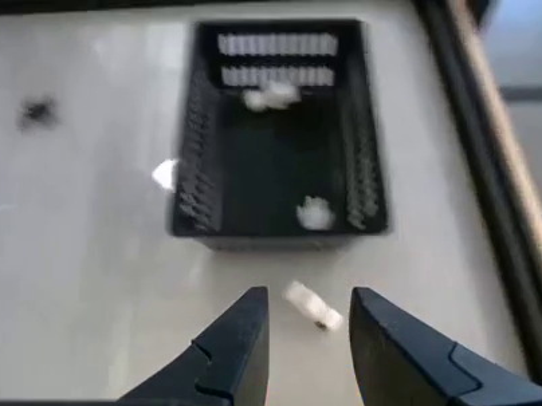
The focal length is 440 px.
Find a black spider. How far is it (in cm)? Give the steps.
Position in the image: (36, 107)
Opposite edges: (20, 114), (55, 110)
Apparent size = sqrt((55 - 20)**2 + (114 - 110)**2) = 35 px
True size ~ 2.5 cm
Depth = focal length * true size / apparent size = 440 * 2.5 / 35 = 31.4 cm
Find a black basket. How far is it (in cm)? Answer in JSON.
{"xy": [270, 158], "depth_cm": 29.3}
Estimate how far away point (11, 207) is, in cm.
28.3
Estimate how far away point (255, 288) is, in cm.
10.6
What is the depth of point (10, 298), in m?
0.257
